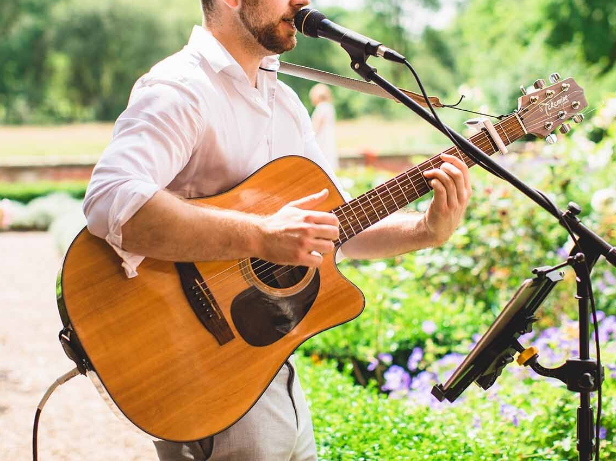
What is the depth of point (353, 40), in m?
2.06
